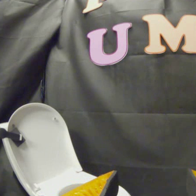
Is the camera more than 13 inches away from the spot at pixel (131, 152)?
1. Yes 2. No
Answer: 1
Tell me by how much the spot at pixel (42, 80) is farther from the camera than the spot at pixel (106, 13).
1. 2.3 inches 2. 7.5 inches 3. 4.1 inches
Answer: 2
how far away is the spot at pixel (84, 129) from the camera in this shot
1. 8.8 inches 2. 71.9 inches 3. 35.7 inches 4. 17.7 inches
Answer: 3
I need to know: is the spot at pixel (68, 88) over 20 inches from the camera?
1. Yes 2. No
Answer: 1
